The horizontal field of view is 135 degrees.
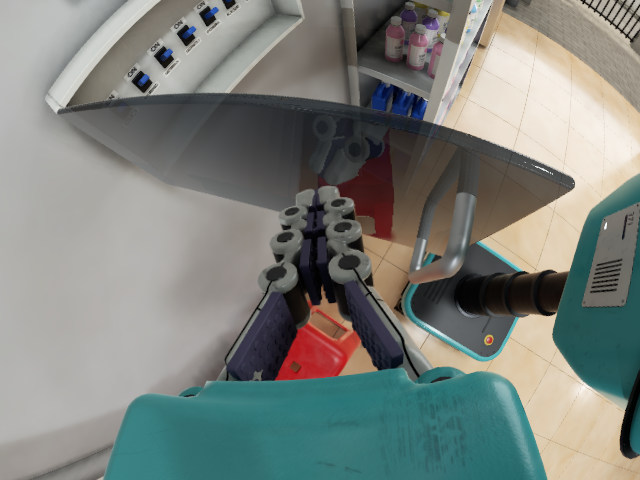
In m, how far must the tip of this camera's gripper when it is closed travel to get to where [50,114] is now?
0.33

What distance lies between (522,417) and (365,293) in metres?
0.06

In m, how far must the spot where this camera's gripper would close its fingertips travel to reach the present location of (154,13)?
0.32

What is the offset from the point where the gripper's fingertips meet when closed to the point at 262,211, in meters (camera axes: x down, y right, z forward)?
(-0.072, -0.170, 0.640)

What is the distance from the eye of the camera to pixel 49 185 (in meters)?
0.21

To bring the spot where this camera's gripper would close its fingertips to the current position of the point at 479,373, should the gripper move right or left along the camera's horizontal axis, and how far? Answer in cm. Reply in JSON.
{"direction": "right", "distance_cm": 2.8}

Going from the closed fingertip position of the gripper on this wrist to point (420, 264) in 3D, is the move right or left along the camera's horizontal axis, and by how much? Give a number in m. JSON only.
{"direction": "right", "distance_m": 0.078}

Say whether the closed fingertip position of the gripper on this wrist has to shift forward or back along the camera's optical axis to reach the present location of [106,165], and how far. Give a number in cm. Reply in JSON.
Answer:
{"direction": "forward", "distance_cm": 13.8}

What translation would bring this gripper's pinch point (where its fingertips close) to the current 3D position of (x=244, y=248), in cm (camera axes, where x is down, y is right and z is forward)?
(3.8, -23.1, 66.2)

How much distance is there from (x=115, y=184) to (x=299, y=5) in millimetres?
390

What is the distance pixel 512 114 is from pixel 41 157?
2.21 meters

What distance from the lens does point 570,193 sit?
4.091ft

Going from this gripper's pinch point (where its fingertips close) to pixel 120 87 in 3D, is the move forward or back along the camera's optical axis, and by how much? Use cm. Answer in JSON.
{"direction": "forward", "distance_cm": 7.3}

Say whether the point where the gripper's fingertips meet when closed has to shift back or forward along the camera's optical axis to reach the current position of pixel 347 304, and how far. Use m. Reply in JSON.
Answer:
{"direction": "back", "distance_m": 0.056}

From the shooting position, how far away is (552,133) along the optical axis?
1340 millimetres

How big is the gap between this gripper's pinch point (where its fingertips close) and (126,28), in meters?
0.26

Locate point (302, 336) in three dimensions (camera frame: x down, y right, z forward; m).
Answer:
(0.336, -0.061, 0.905)

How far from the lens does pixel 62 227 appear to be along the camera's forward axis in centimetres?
25.8

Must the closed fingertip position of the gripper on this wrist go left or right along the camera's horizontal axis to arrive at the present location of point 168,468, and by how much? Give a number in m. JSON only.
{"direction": "left", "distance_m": 0.026}

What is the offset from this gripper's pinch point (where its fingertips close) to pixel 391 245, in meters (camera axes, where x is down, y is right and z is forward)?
(0.041, 0.371, 1.228)
